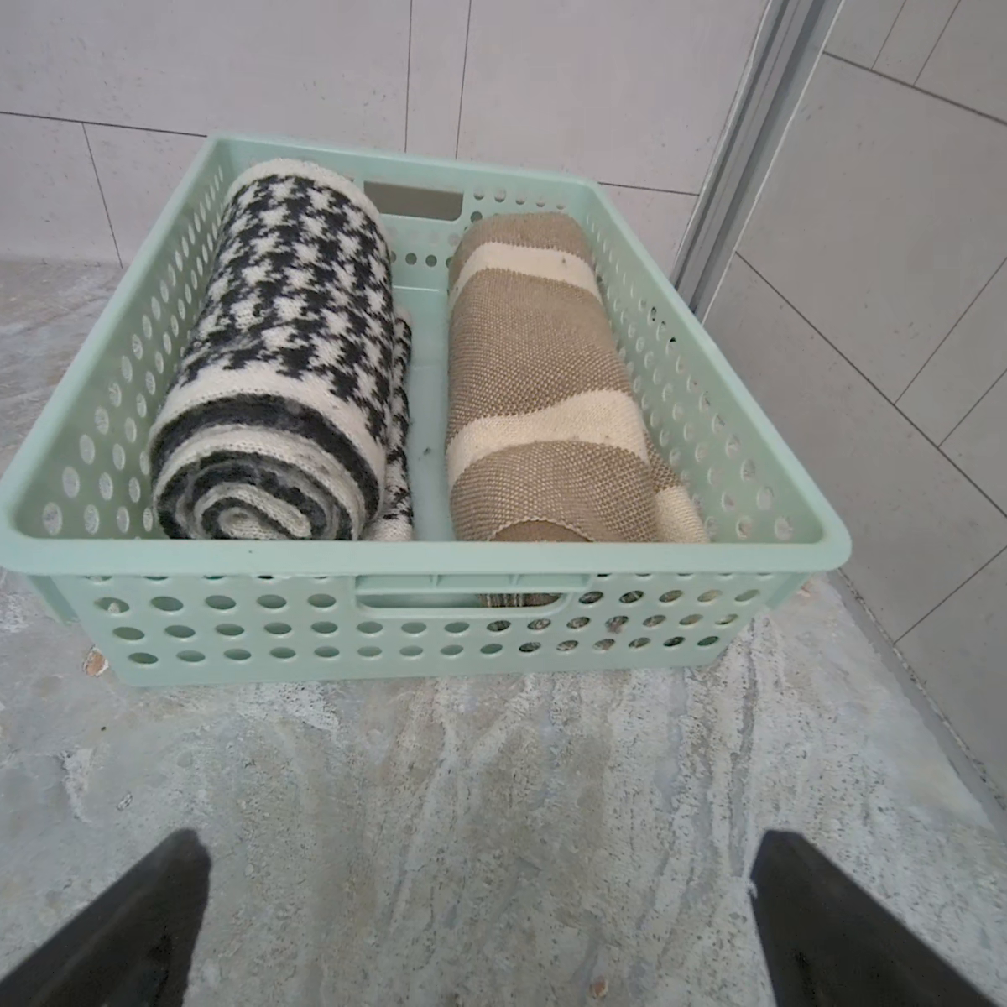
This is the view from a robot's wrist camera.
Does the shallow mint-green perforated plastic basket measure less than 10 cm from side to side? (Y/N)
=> N
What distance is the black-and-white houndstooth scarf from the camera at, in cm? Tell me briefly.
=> About 19.7 cm from the camera.
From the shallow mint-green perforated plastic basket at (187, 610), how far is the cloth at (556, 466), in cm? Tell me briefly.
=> Estimated: 13.3 cm.
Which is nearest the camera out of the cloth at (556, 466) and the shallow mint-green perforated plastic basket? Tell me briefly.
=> The shallow mint-green perforated plastic basket is closer to the camera.
